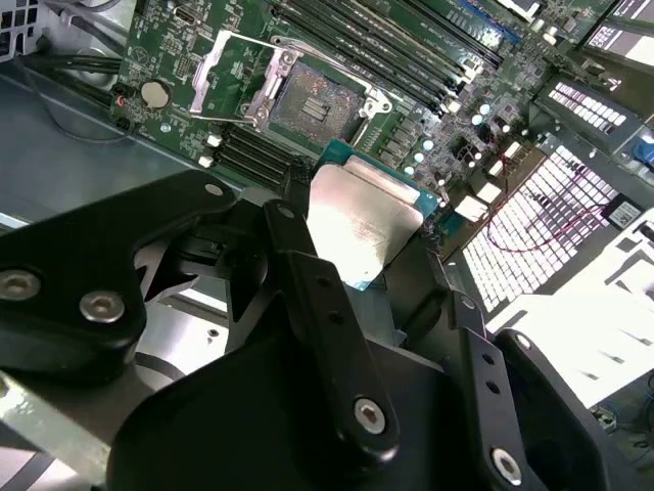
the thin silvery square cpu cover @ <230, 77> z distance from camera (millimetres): 305
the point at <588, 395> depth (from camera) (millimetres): 555
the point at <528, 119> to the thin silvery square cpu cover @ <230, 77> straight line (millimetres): 235
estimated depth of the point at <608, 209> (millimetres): 222
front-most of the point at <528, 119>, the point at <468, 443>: point at <468, 443>
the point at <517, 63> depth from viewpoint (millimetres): 295
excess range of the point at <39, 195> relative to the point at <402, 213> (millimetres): 94
